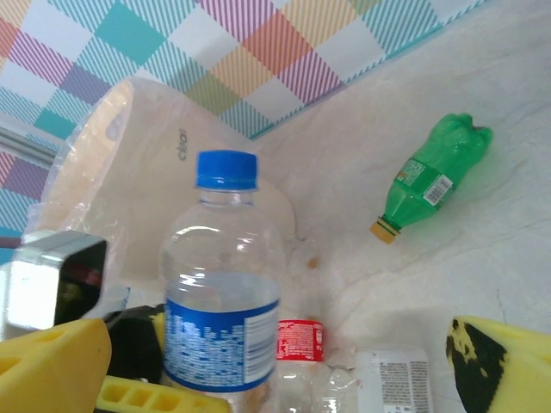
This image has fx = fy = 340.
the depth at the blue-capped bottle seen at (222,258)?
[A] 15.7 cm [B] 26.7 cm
A
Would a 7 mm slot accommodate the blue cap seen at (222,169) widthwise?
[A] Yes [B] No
B
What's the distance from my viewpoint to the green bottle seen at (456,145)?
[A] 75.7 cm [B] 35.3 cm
B
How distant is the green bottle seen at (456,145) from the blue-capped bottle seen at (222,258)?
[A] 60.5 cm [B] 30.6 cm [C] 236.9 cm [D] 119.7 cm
B
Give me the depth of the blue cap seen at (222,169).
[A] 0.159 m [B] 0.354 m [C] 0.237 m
A
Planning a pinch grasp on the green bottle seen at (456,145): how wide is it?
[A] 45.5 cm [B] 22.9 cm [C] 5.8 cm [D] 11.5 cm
C
